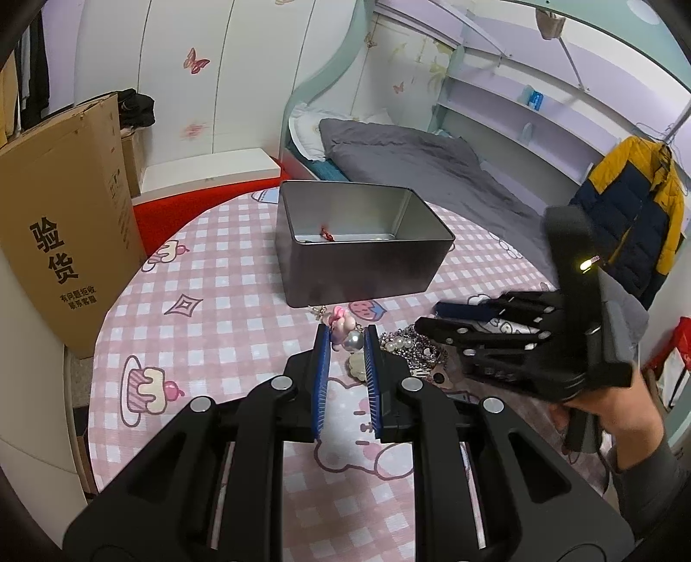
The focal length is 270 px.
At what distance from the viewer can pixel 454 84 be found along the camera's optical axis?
152.3 centimetres

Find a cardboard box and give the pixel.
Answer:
(65,238)

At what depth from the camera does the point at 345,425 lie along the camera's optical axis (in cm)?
15.1

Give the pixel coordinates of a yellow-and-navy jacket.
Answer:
(639, 216)

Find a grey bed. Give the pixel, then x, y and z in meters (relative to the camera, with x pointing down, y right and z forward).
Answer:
[410, 160], at (-0.497, 0.300, 1.167)

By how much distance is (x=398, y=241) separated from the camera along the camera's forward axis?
0.647 feet

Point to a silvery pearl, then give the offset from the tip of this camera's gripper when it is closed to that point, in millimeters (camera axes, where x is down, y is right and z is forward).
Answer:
[353,340], offset (-1, 3, -11)

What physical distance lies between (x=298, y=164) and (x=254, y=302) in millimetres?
1141

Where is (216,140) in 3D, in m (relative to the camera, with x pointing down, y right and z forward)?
(-0.629, -0.652, 1.115)

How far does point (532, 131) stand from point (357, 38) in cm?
114.8

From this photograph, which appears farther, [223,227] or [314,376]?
[223,227]

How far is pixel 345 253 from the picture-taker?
0.188 m

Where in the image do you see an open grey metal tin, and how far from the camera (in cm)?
(367,277), 21.5 cm

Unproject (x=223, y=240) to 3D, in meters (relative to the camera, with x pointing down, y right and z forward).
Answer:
(-0.026, -0.126, 0.252)

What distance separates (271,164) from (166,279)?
42.14 inches

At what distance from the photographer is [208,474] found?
4.6 cm

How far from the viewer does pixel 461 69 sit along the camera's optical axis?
4.673ft

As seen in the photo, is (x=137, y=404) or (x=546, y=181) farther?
(x=546, y=181)

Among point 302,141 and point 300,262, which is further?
point 302,141

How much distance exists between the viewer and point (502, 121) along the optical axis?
1322mm

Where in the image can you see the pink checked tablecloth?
(216, 311)

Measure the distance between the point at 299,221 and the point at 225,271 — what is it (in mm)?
91

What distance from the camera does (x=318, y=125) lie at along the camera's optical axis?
3.973 feet
